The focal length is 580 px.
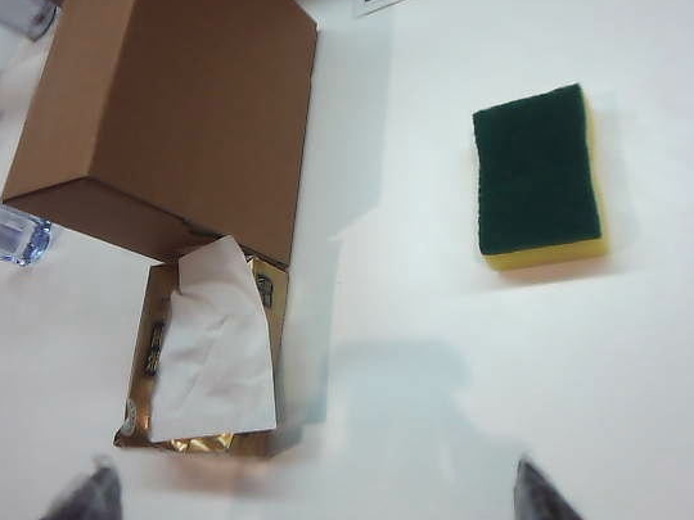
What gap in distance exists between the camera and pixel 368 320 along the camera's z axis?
40.9 cm

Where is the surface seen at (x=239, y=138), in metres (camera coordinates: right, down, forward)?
(-0.078, -0.089, 0.430)

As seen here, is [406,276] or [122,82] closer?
[122,82]

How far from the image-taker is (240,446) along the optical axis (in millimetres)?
391

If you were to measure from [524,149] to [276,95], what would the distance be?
21.4cm

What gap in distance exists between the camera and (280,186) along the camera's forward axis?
0.462 m

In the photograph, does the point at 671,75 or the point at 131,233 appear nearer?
the point at 671,75

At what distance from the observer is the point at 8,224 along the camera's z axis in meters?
0.628

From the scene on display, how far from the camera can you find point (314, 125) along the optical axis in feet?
1.645

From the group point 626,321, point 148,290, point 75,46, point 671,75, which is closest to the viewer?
point 626,321

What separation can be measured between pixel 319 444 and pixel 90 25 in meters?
0.318

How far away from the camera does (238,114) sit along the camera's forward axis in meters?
0.431

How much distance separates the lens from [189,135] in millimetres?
389

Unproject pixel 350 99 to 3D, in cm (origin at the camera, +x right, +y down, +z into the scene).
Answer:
(0.3, -13.6, 49.0)

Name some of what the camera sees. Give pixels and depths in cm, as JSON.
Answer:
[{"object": "tissue pack", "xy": [208, 357], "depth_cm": 39.8}, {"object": "sponge", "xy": [536, 171], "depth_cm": 34.7}]

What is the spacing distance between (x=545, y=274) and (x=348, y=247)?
0.149 meters

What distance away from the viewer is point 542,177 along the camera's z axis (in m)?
0.343

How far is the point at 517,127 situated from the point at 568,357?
14.4 cm
